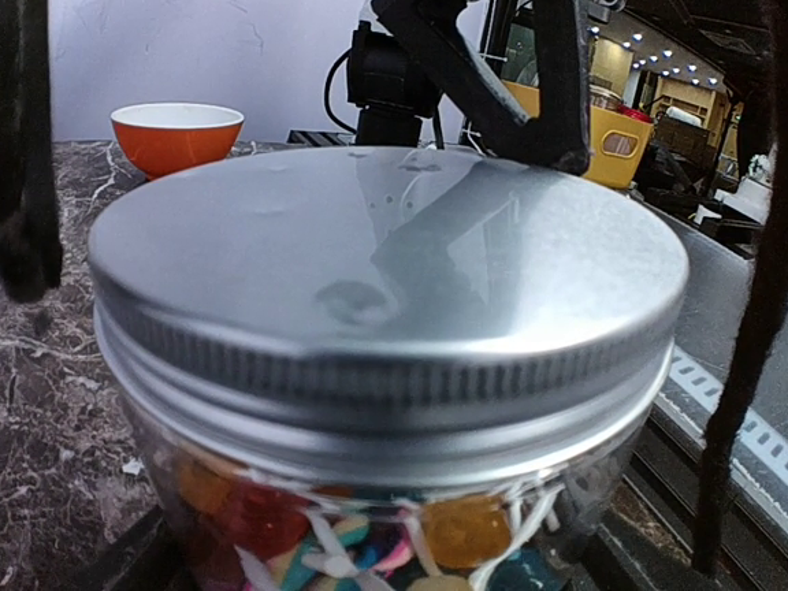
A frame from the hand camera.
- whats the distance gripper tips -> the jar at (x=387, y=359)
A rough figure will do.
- About 7 cm.
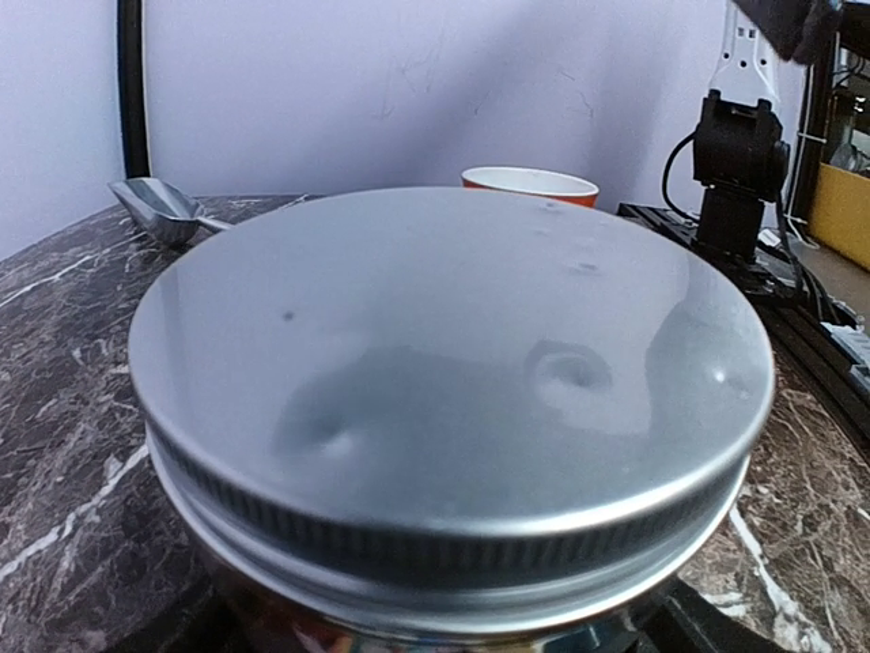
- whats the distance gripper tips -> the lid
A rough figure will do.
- About 7 cm.
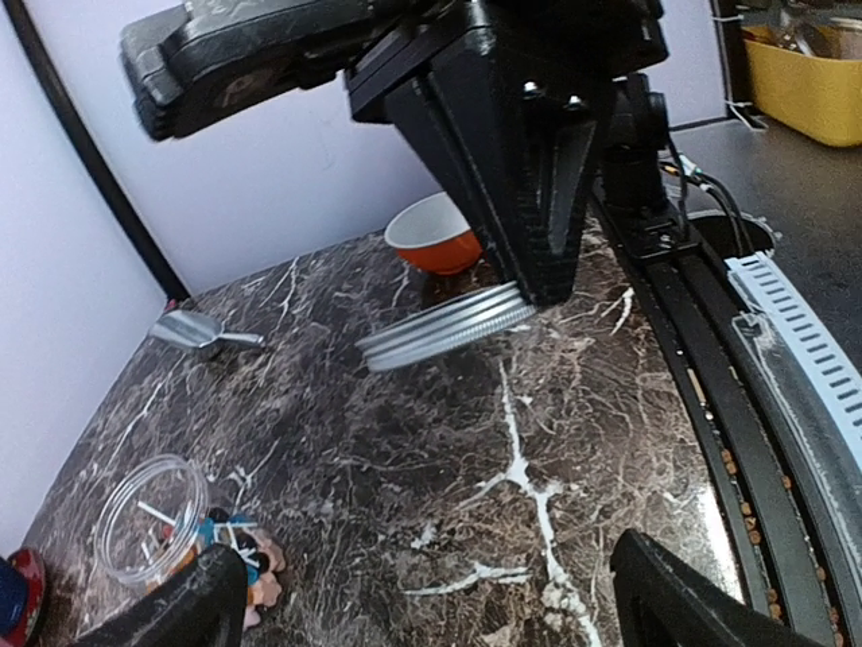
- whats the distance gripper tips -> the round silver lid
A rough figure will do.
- About 7 cm.
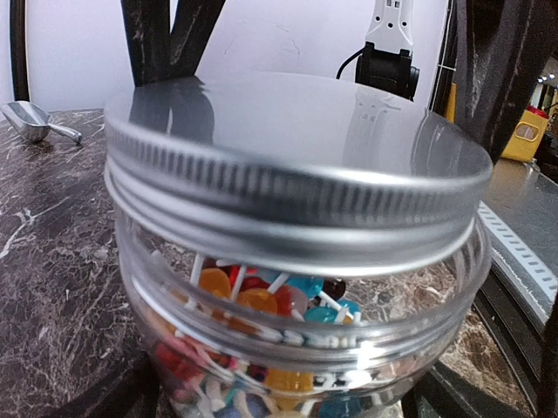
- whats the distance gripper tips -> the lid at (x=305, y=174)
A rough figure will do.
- About 9 cm.
